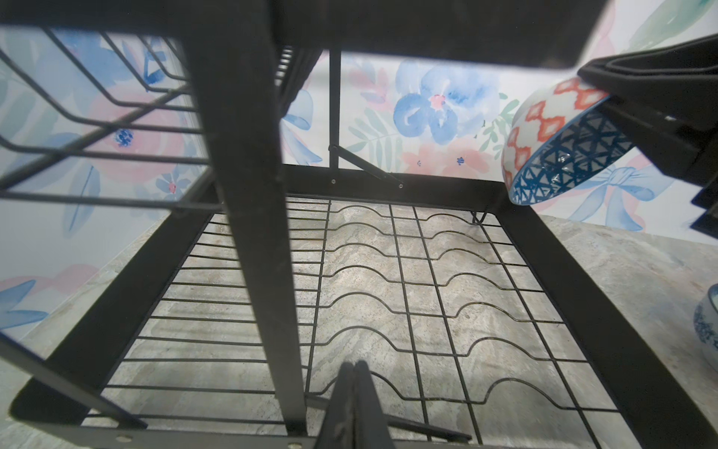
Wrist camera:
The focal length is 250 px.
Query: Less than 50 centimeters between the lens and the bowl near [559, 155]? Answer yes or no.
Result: Yes.
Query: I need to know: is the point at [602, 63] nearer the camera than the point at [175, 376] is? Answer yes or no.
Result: Yes.
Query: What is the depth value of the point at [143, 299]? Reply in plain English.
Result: Around 22.3 centimeters.
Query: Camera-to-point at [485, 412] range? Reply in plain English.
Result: About 21.2 centimeters.
